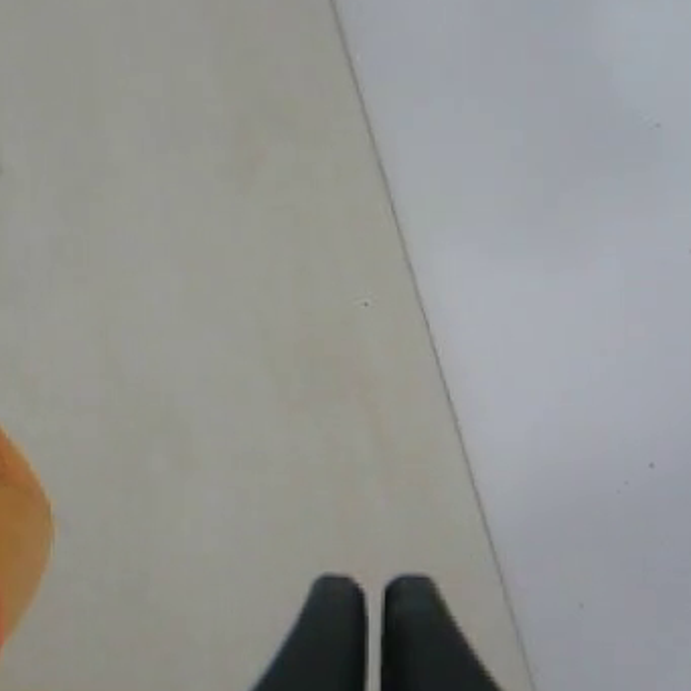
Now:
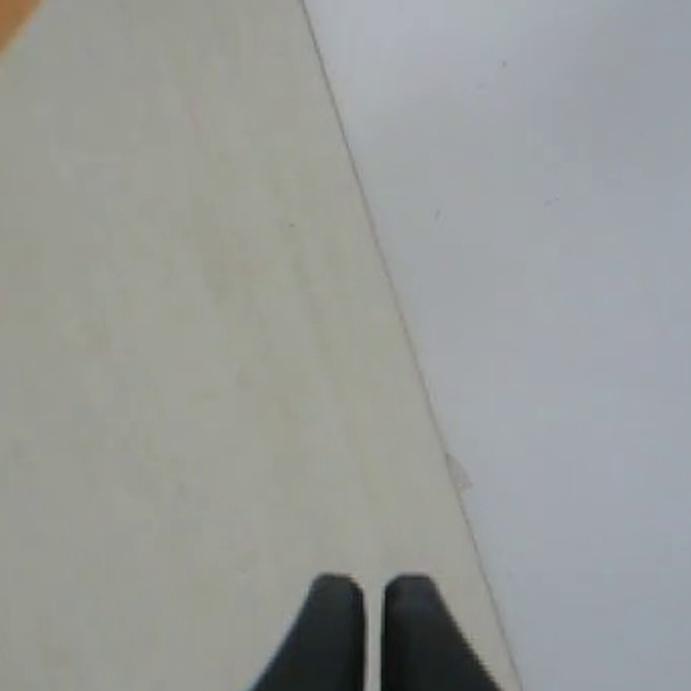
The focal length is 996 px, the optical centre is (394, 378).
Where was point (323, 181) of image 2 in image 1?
[458, 577]
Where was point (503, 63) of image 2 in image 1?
[646, 481]
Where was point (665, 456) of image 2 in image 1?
out of view
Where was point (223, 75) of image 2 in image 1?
[370, 475]
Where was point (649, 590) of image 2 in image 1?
out of view
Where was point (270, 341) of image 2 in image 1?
out of view
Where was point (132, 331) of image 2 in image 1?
out of view
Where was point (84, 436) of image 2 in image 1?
out of view
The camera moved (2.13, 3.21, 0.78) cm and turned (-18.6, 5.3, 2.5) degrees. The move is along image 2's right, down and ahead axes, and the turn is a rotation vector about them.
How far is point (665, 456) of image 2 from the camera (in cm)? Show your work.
In image 1: out of view, so can't triangulate
Depth ≈ 42.3 cm
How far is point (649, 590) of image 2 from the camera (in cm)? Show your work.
In image 1: out of view, so can't triangulate
Depth ≈ 45.3 cm
